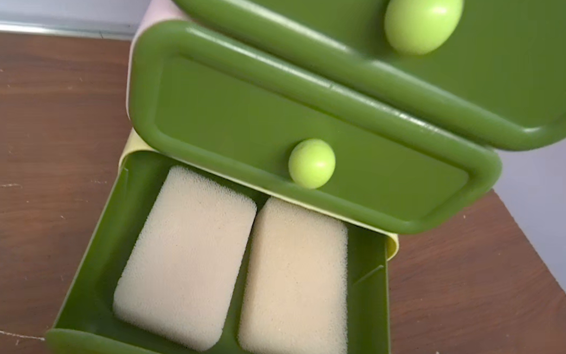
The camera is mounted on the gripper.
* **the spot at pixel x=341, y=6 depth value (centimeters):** 15
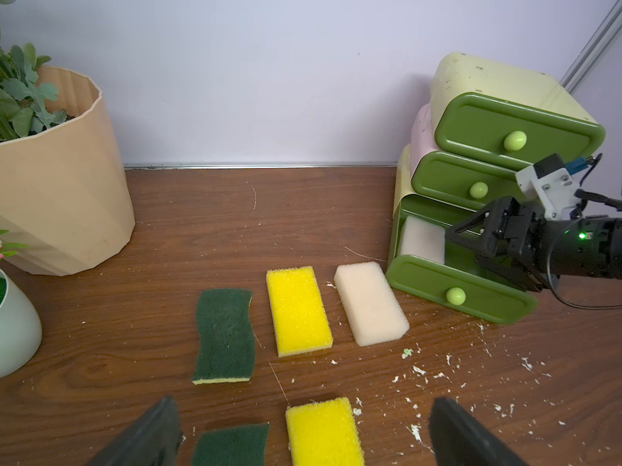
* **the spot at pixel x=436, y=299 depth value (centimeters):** 40
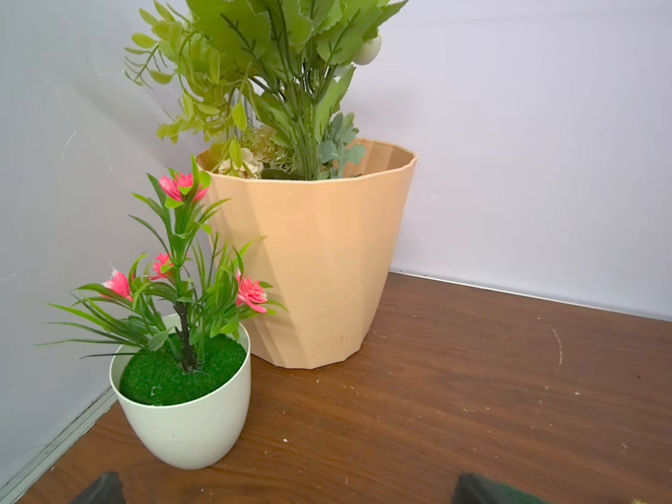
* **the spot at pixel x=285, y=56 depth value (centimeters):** 23
